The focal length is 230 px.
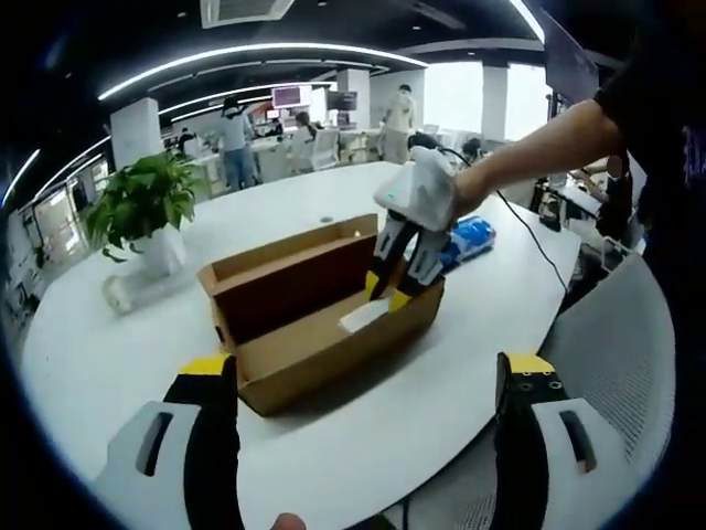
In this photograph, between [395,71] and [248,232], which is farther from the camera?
[395,71]

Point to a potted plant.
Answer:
(140, 210)

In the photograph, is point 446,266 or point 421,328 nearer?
point 421,328

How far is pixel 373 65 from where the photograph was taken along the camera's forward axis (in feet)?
15.81

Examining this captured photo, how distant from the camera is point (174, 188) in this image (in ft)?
1.35

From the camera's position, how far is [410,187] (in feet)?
0.70

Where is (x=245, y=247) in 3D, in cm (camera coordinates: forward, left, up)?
(54.4, 30.1, 2.1)

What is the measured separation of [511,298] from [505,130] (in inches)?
205.14

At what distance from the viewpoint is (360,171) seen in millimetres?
1141

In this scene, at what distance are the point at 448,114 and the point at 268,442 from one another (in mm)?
6118

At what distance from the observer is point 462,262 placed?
1.587 ft

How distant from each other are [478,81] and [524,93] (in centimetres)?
114.0

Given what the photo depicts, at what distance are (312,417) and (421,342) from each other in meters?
0.19

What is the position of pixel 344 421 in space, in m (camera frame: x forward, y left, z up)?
(0.225, 0.022, -0.194)

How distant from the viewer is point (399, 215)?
11.13 inches

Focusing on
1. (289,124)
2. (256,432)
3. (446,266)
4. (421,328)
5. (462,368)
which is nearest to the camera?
(256,432)

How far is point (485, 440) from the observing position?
0.18 metres

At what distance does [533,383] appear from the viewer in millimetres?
67
